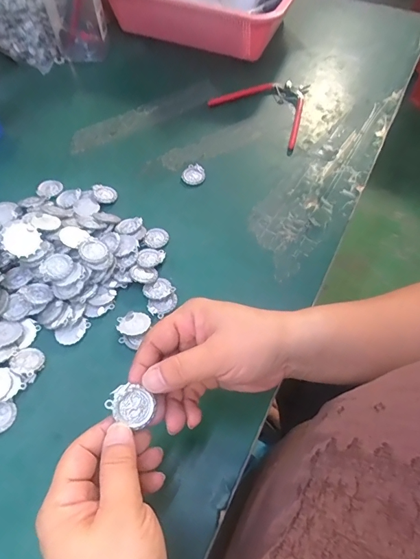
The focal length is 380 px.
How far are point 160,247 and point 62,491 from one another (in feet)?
0.831

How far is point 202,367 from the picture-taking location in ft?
0.814

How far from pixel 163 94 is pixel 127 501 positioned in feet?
1.738

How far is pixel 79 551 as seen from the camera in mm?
194

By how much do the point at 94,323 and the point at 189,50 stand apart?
1.553ft

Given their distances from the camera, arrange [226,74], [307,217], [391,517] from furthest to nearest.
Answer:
[226,74] → [307,217] → [391,517]

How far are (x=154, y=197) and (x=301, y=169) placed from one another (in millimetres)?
186

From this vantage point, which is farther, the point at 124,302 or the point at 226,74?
the point at 226,74

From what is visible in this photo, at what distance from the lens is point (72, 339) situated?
0.356m

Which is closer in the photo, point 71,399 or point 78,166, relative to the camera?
point 71,399

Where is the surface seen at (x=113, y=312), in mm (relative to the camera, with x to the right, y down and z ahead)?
(-94, 32, 373)

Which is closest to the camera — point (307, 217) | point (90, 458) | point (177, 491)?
point (90, 458)

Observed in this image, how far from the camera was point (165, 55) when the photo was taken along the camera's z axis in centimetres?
60.0

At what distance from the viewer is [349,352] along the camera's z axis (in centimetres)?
27.5

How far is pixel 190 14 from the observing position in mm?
543

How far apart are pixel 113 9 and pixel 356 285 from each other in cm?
100.1

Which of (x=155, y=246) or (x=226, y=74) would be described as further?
(x=226, y=74)

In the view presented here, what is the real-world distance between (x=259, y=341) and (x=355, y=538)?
0.117m

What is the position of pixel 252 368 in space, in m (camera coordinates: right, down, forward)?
(0.028, 0.058, 0.250)

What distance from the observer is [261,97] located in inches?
21.58

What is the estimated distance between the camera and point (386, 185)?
4.961 feet

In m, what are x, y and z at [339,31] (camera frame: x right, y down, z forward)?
(0.223, -0.428, 0.664)

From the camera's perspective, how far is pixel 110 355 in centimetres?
35.1
